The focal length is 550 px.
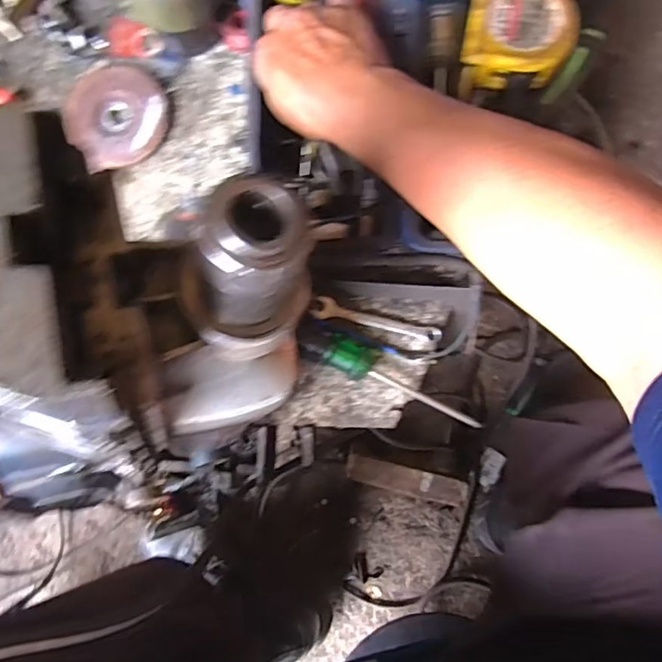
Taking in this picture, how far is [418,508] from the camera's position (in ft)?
2.532

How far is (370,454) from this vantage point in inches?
29.39

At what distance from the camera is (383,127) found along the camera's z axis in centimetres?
34.4

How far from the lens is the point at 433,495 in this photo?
72.2cm

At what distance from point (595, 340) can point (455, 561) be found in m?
0.571

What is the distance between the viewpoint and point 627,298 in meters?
0.267

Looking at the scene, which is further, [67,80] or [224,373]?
[67,80]

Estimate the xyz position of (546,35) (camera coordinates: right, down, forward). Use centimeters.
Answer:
(15.1, -20.9, 39.1)

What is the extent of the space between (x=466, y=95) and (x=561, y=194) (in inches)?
6.84

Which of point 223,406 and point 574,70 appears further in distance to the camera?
point 574,70

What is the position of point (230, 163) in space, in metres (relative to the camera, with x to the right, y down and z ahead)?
(-0.092, -0.152, 0.488)

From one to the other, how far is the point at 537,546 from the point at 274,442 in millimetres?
221

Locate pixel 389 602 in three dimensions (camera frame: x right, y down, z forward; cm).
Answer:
(8.0, 37.5, 76.4)

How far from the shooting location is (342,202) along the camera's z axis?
0.453 meters

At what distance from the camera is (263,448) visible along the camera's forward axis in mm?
479

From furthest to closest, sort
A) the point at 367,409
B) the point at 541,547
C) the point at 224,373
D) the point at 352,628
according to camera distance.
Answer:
the point at 352,628 > the point at 367,409 > the point at 541,547 > the point at 224,373

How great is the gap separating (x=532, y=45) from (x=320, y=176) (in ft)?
0.587

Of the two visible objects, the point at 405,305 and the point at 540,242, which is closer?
the point at 540,242

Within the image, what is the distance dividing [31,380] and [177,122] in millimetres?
415

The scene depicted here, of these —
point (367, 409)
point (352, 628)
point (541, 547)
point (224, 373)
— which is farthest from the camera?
point (352, 628)

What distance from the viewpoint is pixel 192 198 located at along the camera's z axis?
48.9cm

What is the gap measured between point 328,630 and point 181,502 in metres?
0.352

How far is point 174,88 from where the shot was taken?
1.619ft
